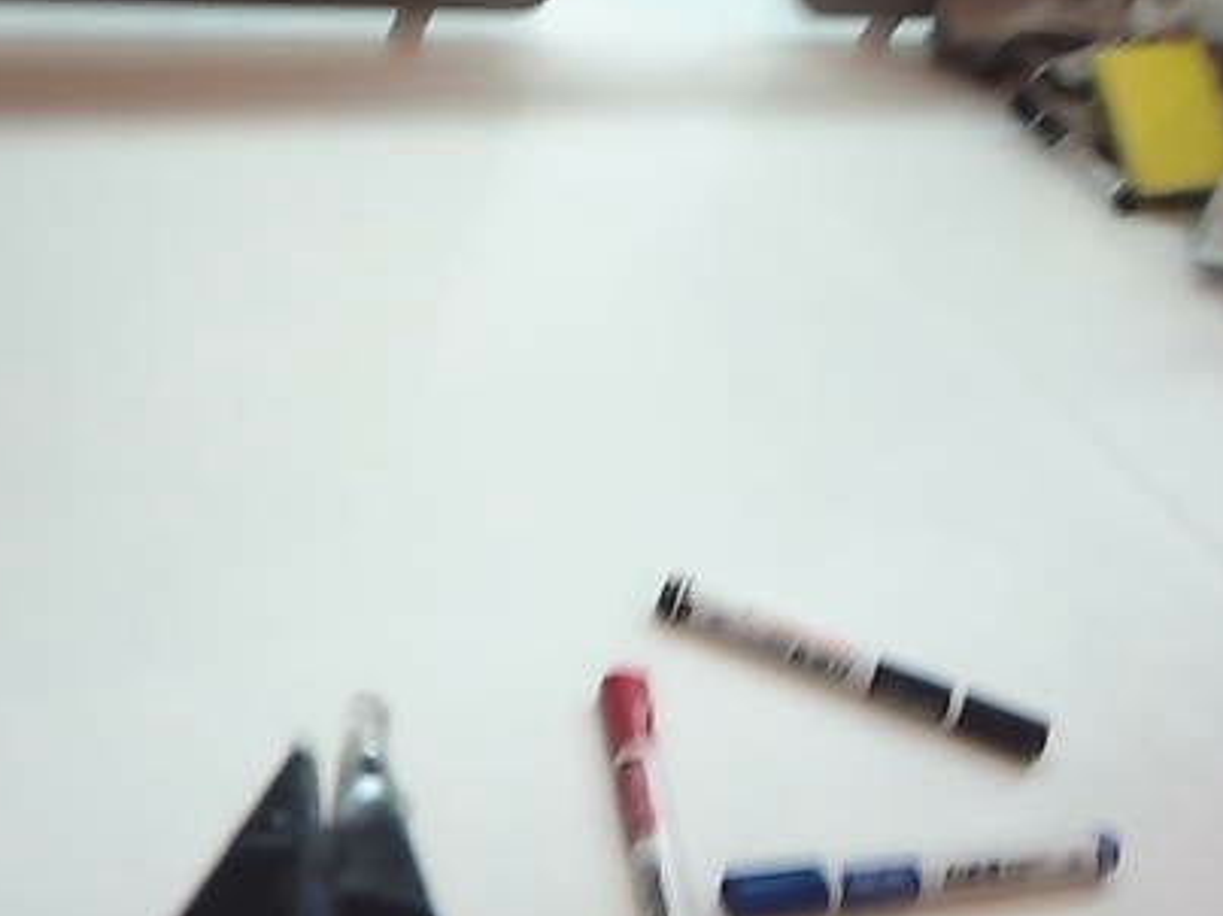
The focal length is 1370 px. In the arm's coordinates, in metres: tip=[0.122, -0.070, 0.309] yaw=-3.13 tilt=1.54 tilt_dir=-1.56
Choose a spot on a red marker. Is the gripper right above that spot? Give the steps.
Red marker: pixel (641, 838)
Where the gripper would land: below the image
Offset right in the image ~ 0.104 m
Offset up in the image ~ 0.213 m
Image right, in the arm's axes = (cos(yaw), sin(yaw)) = (cos(-3.13), sin(-3.13)) = (-1.000, -0.012)
Image up, in the arm's axes = (-sin(yaw), cos(yaw)) = (0.012, -1.000)
Move = offset right * image right + offset up * image up = 0.104 * (-1.000, -0.012) + 0.213 * (0.012, -1.000) = (-0.101, -0.214) m
Target = tip + move = (0.122, -0.070) + (-0.101, -0.214) = (0.021, -0.284) m
Distance to move = sqrt((-0.101)**2 + (-0.214)**2) = 0.237 m
Lined up (within 0.02 m)? 0.237 >= 0.02, so no
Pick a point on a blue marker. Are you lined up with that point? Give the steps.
Blue marker: pixel (921, 878)
Where the gripper would land: below the image
Offset right in the image ~ 0.193 m
Offset up in the image ~ 0.213 m
Image right, in the arm's axes = (cos(yaw), sin(yaw)) = (cos(-3.13), sin(-3.13)) = (-1.000, -0.012)
Image up, in the arm's axes = (-sin(yaw), cos(yaw)) = (0.012, -1.000)
Move = offset right * image right + offset up * image up = 0.193 * (-1.000, -0.012) + 0.213 * (0.012, -1.000) = (-0.190, -0.215) m
Target = tip + move = (0.122, -0.070) + (-0.190, -0.215) = (-0.068, -0.285) m
Distance to move = sqrt((-0.190)**2 + (-0.215)**2) = 0.287 m
Lined up (within 0.02 m)? 0.287 >= 0.02, so no
